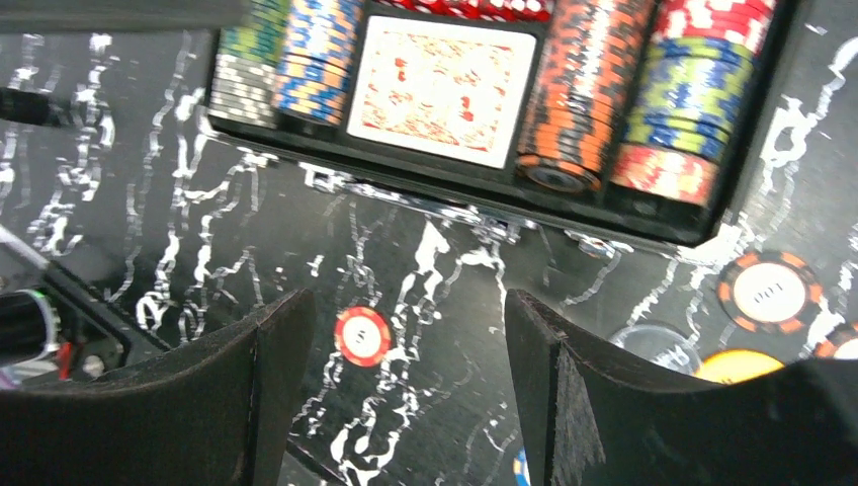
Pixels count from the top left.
how far forward along the approach axis is the red chip @ (x=361, y=331) relative to the finger tips
61 millimetres
How far forward, along the gripper's axis, is the yellow disc from the tips of the jaws?
9 millimetres
Need the left-right offset of the yellow disc wrt the fingertips.
159 millimetres right
Left of the end effector or right of it, where's the red chip @ (x=361, y=331)?
left
